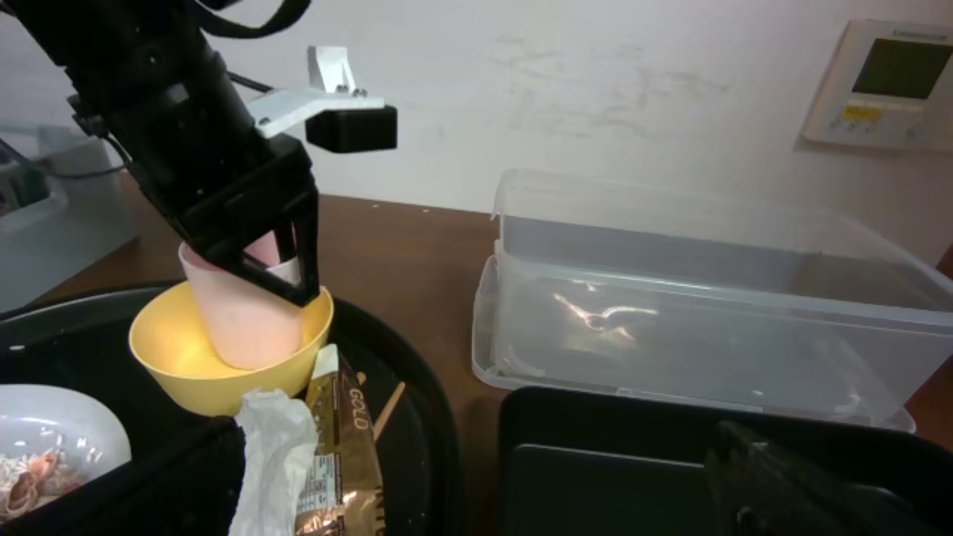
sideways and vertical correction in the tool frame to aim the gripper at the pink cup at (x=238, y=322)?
The alignment correction needed for the pink cup at (x=238, y=322) in the gripper frame is 14.3 centimeters to the left and 8.2 centimeters down.

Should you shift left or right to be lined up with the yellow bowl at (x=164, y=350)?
I'd say left.

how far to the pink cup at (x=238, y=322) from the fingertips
24.4 centimeters from the fingertips.

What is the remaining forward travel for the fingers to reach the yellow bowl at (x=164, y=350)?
The yellow bowl at (x=164, y=350) is 18.7 centimeters ahead.

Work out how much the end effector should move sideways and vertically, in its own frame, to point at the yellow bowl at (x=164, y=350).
Move the gripper 20.1 centimeters to the left and 10.8 centimeters down.

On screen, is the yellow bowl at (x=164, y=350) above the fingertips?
Yes.

